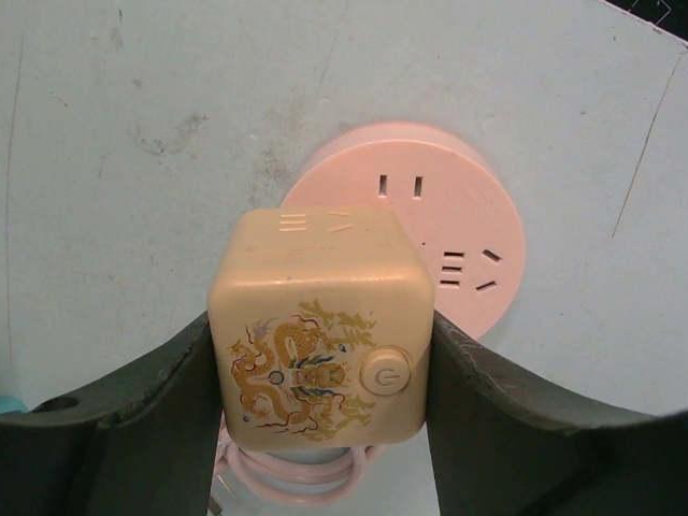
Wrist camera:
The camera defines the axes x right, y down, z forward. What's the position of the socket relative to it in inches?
[1.0, -1.3, 6.6]
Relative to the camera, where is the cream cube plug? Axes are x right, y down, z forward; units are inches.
[-0.1, 0.3, 4.3]
